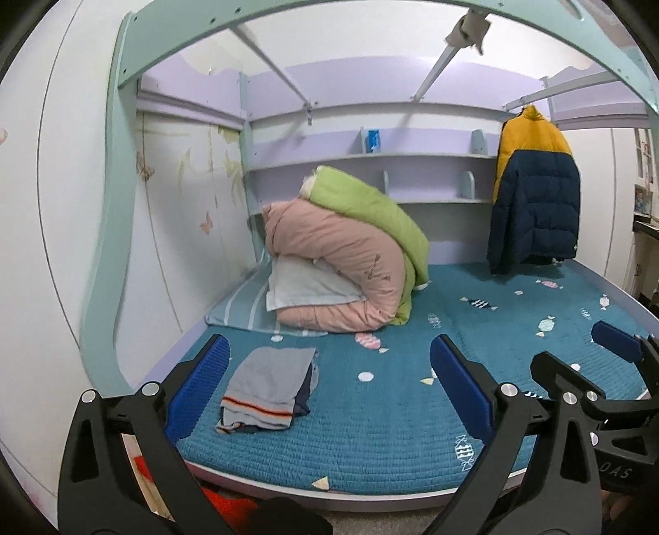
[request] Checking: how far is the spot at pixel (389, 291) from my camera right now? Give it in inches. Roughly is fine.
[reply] Maybe 32in.
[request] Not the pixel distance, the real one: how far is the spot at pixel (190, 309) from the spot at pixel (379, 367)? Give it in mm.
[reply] ~690mm
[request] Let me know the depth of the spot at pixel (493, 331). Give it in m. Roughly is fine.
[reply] Around 0.74m.
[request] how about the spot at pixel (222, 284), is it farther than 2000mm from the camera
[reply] no
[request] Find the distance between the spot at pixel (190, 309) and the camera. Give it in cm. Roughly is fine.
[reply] 83cm from the camera.
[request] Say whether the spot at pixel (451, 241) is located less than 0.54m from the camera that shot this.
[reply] no
